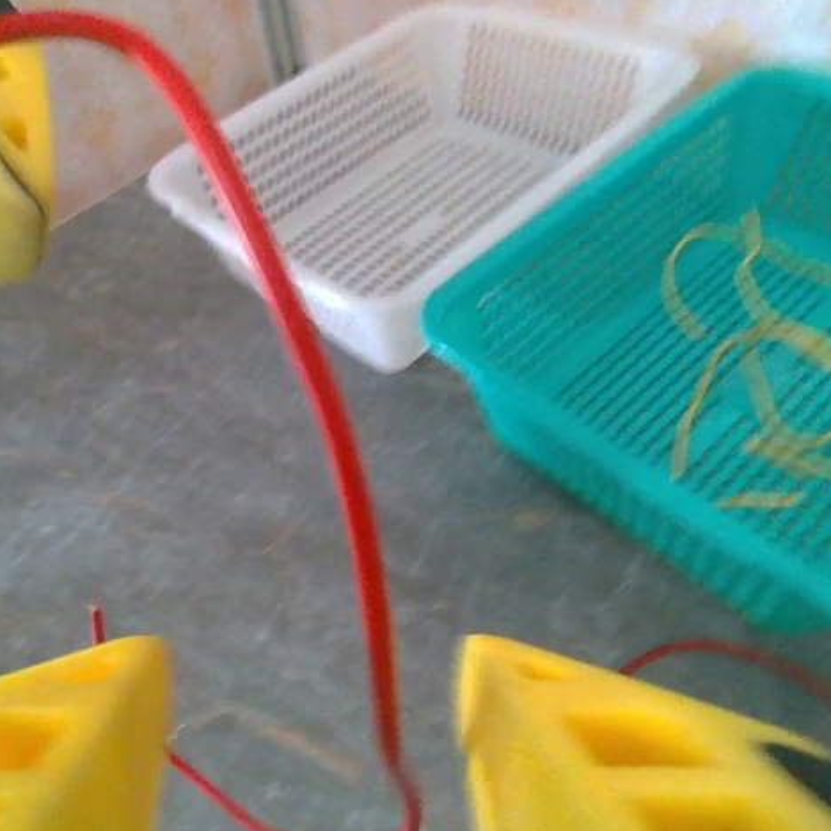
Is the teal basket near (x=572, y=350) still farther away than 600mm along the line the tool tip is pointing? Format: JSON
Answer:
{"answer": false}
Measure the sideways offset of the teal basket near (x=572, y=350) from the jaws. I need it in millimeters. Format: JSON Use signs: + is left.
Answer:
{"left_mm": -174}
